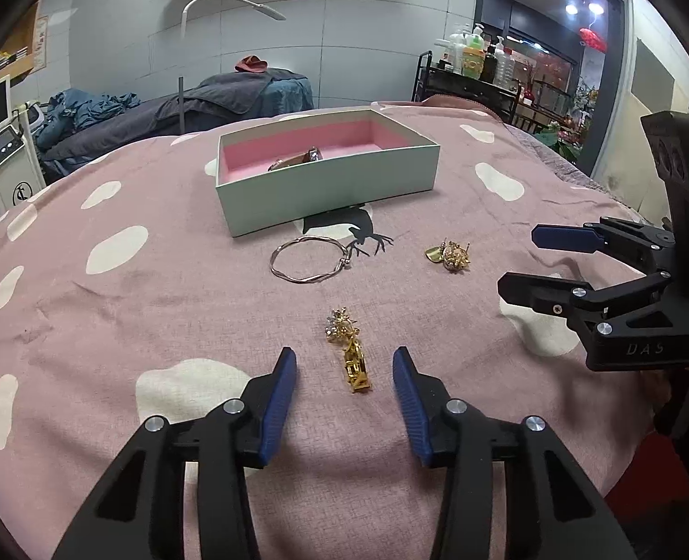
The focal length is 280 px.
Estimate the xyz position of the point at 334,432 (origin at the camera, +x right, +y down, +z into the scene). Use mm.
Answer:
(-4, 63, 101)

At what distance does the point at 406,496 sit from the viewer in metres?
0.083

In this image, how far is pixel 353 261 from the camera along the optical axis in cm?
19.0

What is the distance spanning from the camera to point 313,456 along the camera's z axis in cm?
9.2

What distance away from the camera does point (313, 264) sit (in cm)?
18.8

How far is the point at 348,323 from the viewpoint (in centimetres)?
14.6

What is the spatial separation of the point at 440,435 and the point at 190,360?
0.119 metres

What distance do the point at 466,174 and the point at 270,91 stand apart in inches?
31.43

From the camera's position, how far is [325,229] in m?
0.217

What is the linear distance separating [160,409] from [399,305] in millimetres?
139

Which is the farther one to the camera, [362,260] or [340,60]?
[340,60]

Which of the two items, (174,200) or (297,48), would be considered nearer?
(174,200)

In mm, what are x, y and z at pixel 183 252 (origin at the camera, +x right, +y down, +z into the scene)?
(-125, -22, 188)

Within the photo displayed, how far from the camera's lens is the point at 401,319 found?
0.153 meters

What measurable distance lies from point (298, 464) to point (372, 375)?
5.6 centimetres

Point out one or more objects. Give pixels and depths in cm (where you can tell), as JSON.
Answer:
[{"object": "thin bangle", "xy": [309, 264]}, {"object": "spotted cloth", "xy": [119, 307], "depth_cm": 14.3}, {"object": "gold cluster earring", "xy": [450, 257], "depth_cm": 18.0}, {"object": "small gold earring", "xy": [340, 325], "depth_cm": 14.2}, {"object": "gold ring", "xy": [356, 368]}, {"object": "box", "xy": [326, 190], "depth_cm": 21.8}]

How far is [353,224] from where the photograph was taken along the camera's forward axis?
22.0cm

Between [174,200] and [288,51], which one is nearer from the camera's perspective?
[174,200]
